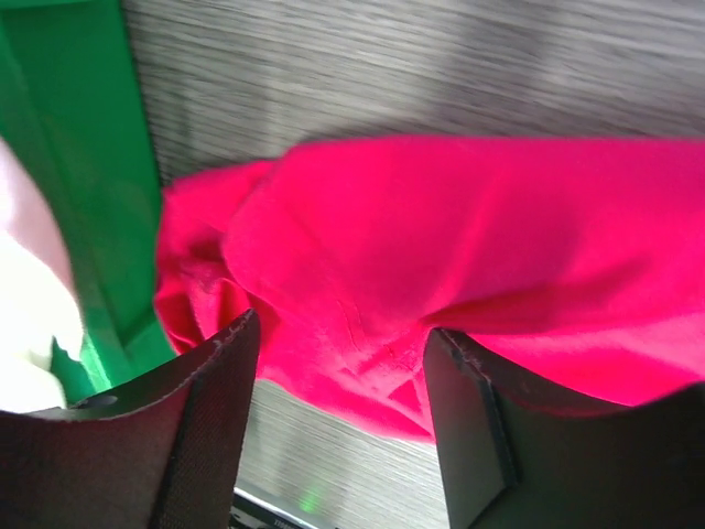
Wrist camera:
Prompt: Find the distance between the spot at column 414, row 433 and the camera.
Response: Around 183 millimetres.

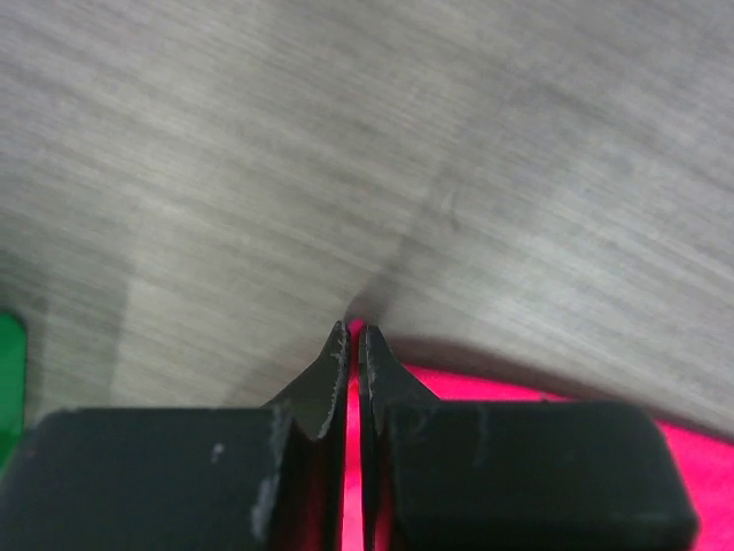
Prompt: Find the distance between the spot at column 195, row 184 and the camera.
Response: Around 136 millimetres.

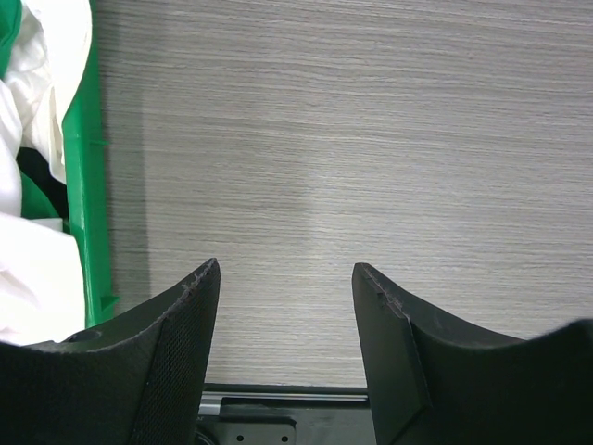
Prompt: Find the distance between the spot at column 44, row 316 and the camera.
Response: Around 225 millimetres.

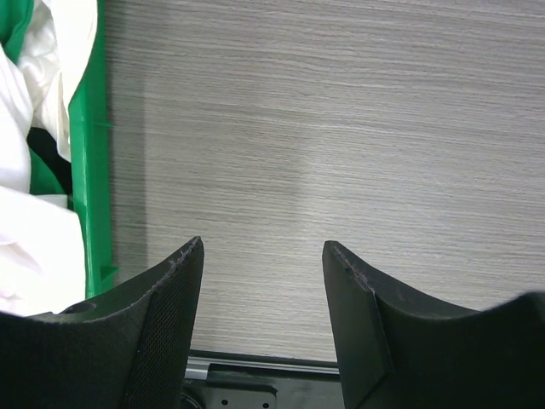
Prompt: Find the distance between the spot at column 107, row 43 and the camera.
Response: Around 273 millimetres.

